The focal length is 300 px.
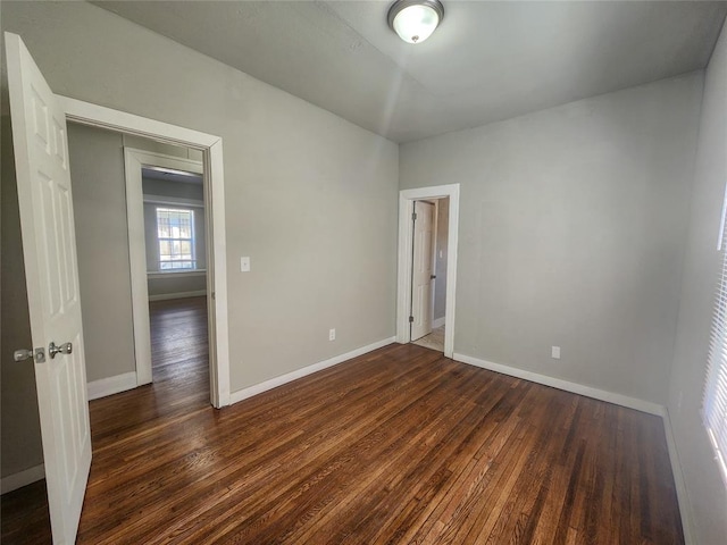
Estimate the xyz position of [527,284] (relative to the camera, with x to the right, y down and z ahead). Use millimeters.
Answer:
(1703, 124, 3070)

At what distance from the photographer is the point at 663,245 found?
2.37 metres

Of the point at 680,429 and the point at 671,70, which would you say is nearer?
the point at 680,429

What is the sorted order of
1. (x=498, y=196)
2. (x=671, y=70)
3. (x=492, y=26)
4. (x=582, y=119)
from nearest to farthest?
(x=492, y=26), (x=671, y=70), (x=582, y=119), (x=498, y=196)

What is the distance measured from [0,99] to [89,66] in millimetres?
479

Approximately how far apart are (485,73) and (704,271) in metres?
1.93

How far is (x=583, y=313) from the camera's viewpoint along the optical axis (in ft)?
9.05

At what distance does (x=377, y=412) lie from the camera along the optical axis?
246 cm

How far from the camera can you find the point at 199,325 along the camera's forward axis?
16.5 ft

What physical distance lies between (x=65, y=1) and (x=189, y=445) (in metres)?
2.75

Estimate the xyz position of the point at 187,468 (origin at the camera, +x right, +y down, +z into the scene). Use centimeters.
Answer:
(-108, 121, 183)

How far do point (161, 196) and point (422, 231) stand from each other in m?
6.30

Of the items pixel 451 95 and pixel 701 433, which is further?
pixel 451 95

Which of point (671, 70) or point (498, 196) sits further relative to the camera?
point (498, 196)

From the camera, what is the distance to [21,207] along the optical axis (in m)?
1.10

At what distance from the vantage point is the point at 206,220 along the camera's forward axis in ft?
7.89

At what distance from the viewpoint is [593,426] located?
231 centimetres

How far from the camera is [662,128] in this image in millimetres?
2346

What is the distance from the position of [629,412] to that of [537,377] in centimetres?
72

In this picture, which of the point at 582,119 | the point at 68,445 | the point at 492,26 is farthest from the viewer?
the point at 582,119

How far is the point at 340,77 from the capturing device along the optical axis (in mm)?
2426

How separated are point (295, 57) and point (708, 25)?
8.44 ft

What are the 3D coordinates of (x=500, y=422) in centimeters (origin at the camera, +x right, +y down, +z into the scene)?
(109, 119, 235)
